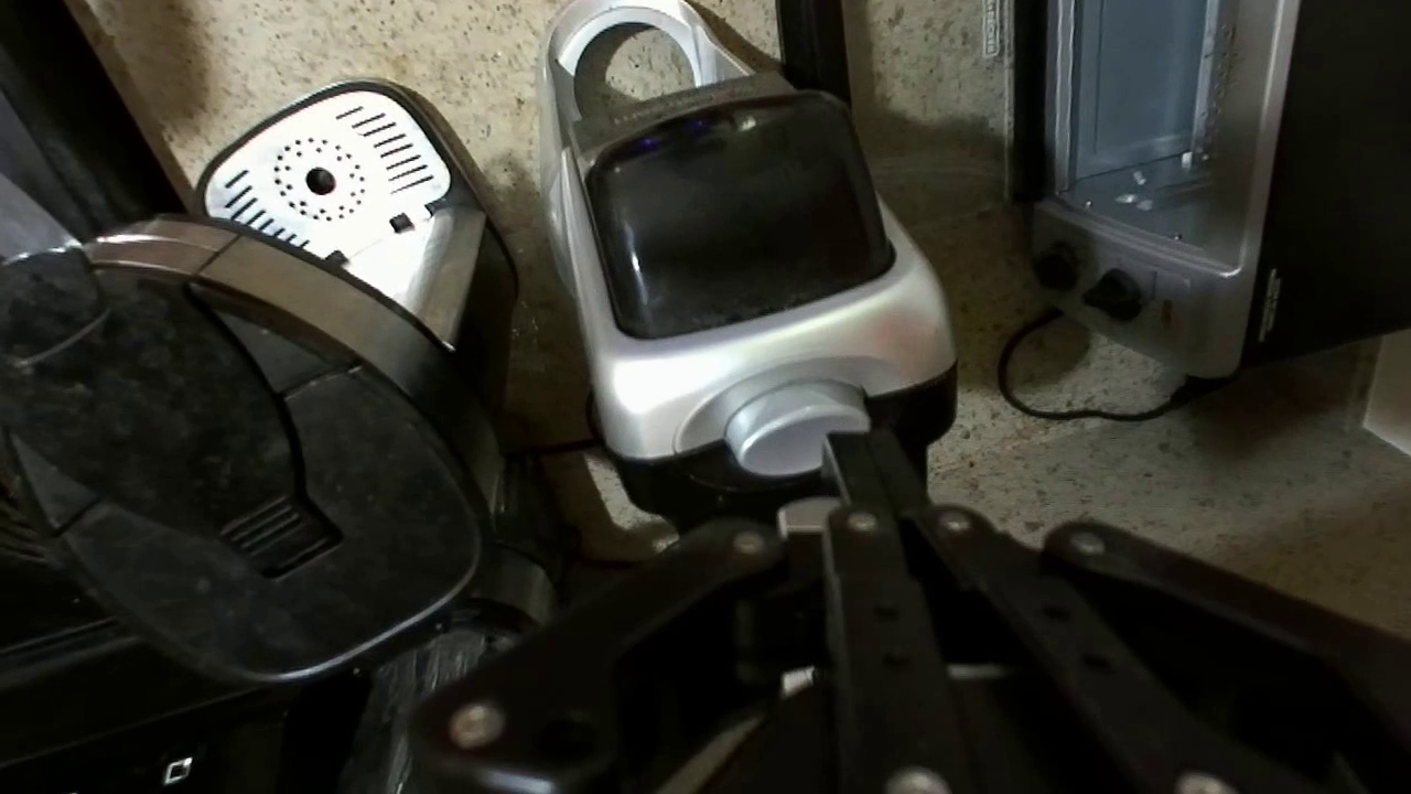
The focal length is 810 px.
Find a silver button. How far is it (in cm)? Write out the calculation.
Position in the image: (799, 428)
Edge pixels: (731, 451), (863, 407)
Span in pixels = sqrt((863 - 731)^2 + (451 - 407)^2) = 139 px
Physical span ≈ 3.8 cm
Distance from the camera = focal length * physical span / span in pixels = 810 * 3.8 / 139 = 22.1 cm
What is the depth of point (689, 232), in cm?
22.2
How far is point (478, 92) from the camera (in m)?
0.55
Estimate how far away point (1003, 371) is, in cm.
74.8
